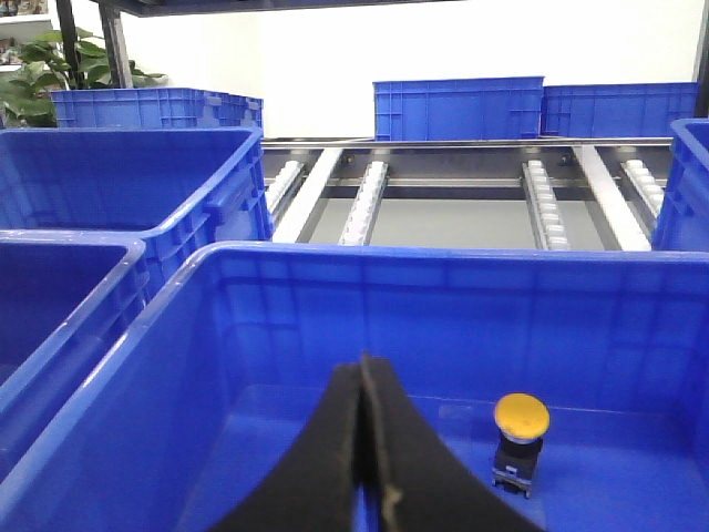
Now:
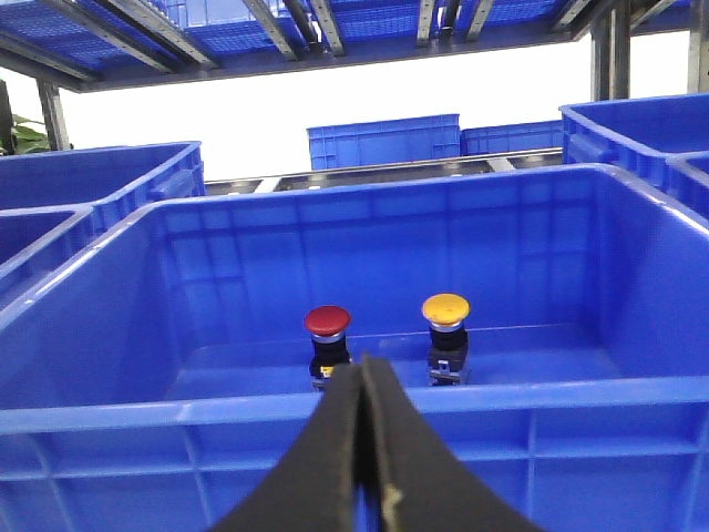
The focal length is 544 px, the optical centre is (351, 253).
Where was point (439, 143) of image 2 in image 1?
[517, 108]
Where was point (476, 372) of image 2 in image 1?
[544, 471]
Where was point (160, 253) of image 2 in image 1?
[213, 300]
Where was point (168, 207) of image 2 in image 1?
[224, 252]
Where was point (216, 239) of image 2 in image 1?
[272, 289]
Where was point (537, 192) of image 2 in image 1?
[646, 281]
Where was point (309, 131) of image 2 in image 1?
[376, 85]
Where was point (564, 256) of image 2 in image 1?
[664, 349]
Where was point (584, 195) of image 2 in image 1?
[702, 290]
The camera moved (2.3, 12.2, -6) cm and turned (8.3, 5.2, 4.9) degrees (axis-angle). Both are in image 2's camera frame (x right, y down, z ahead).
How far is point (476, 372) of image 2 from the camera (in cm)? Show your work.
Same point in image 1: (544, 471)
Lens distortion: small
Corrected for the turn = (544, 471) rotated by (-8.3, -5.2, -4.9) degrees = (523, 544)
Parallax in y = 544 − 372 = 172 px
Pixels from centre = 544 − 253 = 291 px
Depth = (focal length × move down − pixels from centre × move ahead) / parallax = (544 × 12.2 − 291 × (-6)) / 172 = (6636.8 − (-1746)) / 172 = 8382.8 / 172 = 48.7 cm
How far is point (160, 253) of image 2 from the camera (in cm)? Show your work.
Same point in image 1: (213, 300)
Lens distortion: small
Corrected for the turn = (213, 300) rotated by (-8.3, -5.2, -4.9) degrees = (163, 398)
Parallax in y = 398 − 253 = 145 px
Pixels from centre = 398 − 253 = 145 px
Depth = (focal length × move down − pixels from centre × move ahead) / parallax = (544 × 12.2 − 145 × (-6)) / 145 = (6636.8 − (-870)) / 145 = 7506.8 / 145 = 51.8 cm
